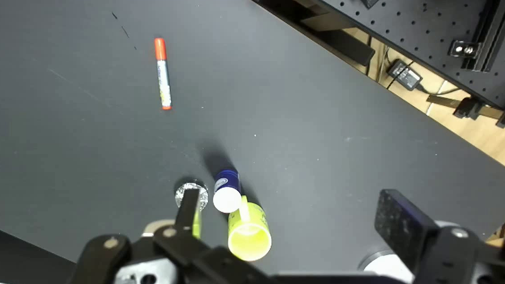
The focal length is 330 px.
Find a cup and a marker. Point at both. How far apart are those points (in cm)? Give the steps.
Cup: pixel (248, 229), depth ≈ 69.8 cm
Marker: pixel (158, 41), depth ≈ 60.6 cm
Offset in the image plane ≈ 40.2 cm
Depth offset = 69.8 - 60.6 = 9.2 cm
Straight-line distance = √(offset in the image plane² + depth offset²) = √(40.2² + 9.2²) = 41.2 cm
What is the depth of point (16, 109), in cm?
65.8
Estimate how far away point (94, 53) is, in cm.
62.2
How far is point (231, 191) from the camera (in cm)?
60.7
